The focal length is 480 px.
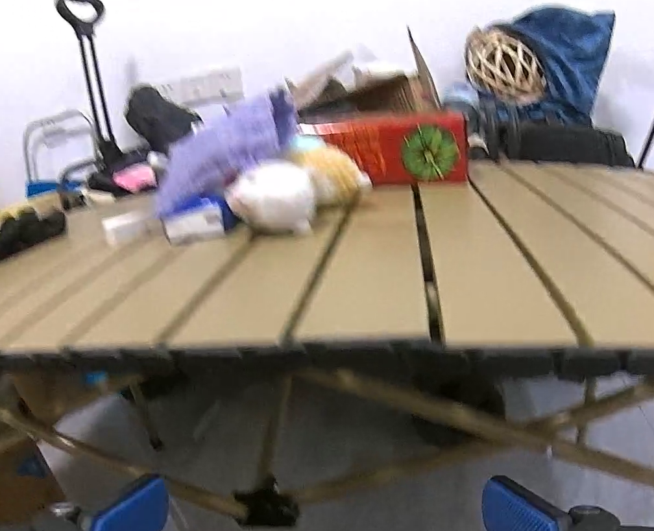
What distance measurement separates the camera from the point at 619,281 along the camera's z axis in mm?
223

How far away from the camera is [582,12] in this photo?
2.937 ft

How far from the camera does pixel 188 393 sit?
1097 millimetres

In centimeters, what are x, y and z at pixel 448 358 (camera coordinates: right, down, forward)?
(4.5, 3.4, 17.2)

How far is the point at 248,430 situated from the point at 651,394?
0.82m

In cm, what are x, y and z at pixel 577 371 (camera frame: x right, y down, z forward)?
(9.5, 3.7, 16.3)

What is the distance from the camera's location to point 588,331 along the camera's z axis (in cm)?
17.5

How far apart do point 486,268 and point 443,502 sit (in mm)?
585

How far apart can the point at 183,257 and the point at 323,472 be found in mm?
595

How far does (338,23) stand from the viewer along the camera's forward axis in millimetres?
1169

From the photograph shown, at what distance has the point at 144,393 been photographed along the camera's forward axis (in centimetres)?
108.4

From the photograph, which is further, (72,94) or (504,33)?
(72,94)

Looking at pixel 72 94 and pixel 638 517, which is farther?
pixel 72 94

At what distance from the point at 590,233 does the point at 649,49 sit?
47.09 inches

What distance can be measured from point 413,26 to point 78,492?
1331 mm

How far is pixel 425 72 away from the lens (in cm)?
88.7

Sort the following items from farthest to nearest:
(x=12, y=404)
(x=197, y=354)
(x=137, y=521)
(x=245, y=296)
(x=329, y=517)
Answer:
(x=329, y=517) → (x=12, y=404) → (x=245, y=296) → (x=197, y=354) → (x=137, y=521)

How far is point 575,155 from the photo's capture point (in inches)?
31.54

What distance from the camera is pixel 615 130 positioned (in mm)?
1142

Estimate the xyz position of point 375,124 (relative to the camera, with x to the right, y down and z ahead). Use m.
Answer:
(0.050, -0.148, 0.487)

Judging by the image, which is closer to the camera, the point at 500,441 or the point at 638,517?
the point at 500,441

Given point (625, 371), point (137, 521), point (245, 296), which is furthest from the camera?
point (245, 296)

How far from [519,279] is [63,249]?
44.1cm
